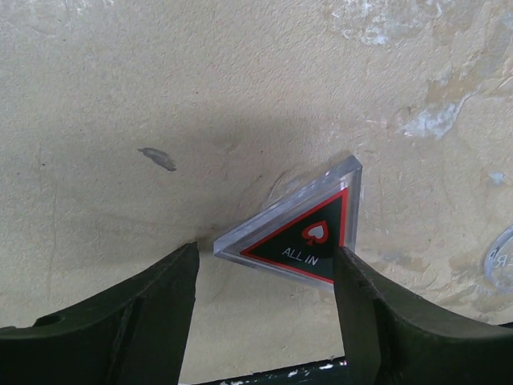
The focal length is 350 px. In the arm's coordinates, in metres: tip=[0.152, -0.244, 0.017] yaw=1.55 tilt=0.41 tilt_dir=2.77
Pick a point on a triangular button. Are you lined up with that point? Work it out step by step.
Triangular button: pixel (286, 242)
Going straight down, the gripper lands at: (263, 246)
Error right in the image ~ 0.010 m
Error up in the image ~ 0.002 m
Image right, in the arm's axes = (cos(yaw), sin(yaw)) = (cos(1.55), sin(1.55)) = (0.021, 1.000)
Image up, in the arm's axes = (-sin(yaw), cos(yaw)) = (-1.000, 0.021)
Move = error right * image right + error up * image up = 0.010 * (0.021, 1.000) + 0.002 * (-1.000, 0.021) = (-0.002, 0.010) m
New position = tip + move = (0.152, -0.244) + (-0.002, 0.010) = (0.150, -0.234) m
Length of the move = sqrt((-0.002)**2 + 0.010**2) = 0.010 m
Lined up (within 0.02 m)? 0.010 < 0.02, so yes
